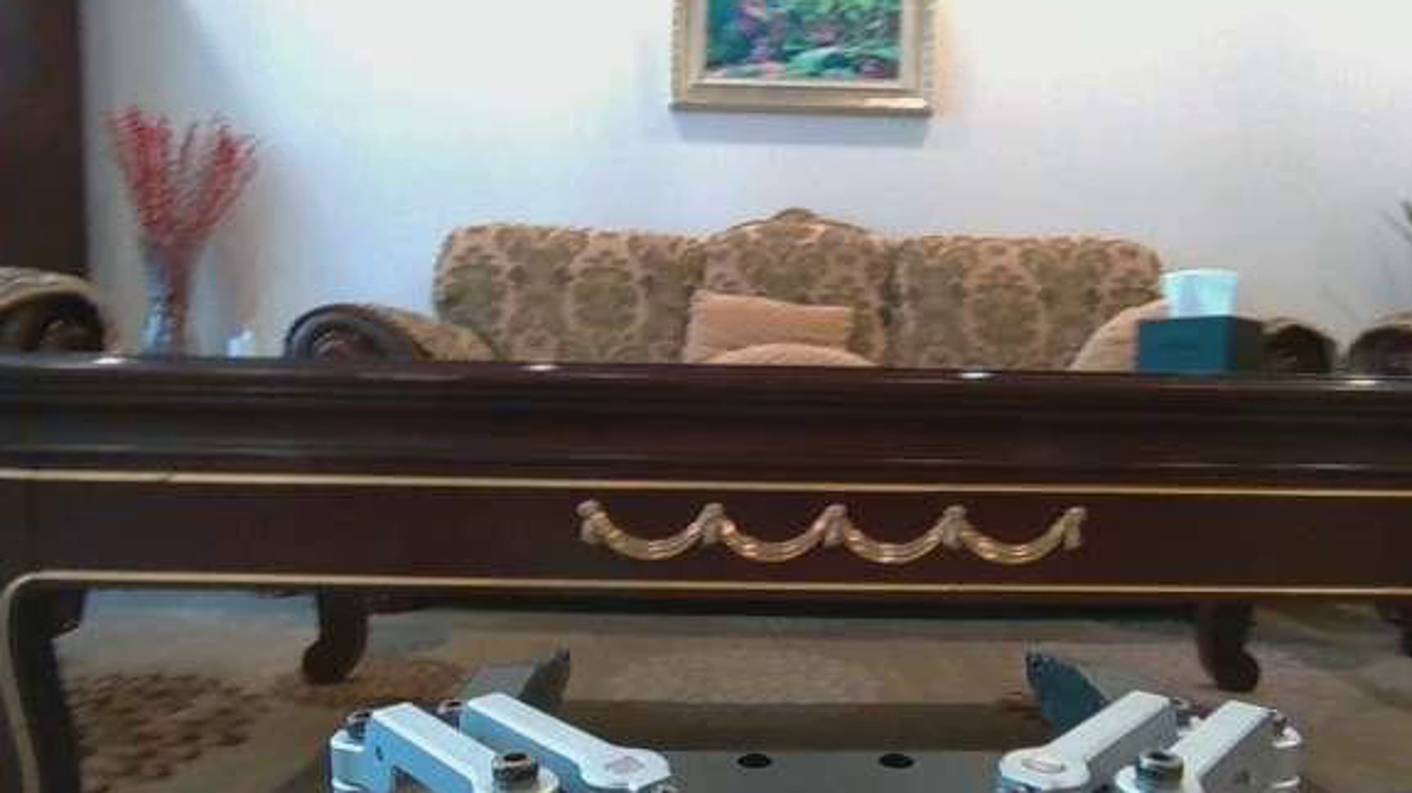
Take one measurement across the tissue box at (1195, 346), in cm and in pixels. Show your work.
True size ≈ 14.9 cm
Edge pixels: (1138, 346), (1260, 346)
Size in pixels = 1260 - 1138 = 122 px
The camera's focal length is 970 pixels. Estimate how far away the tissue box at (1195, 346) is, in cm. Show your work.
Distance = focal length * true size / size in pixels = 970 * 14.9 / 122 = 118.5 cm
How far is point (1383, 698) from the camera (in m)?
1.580
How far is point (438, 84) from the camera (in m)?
2.956
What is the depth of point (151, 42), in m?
2.940
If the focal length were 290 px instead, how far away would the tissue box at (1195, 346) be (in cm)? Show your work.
Distance = focal length * true size / size in pixels = 290 * 14.9 / 122 = 35.4 cm
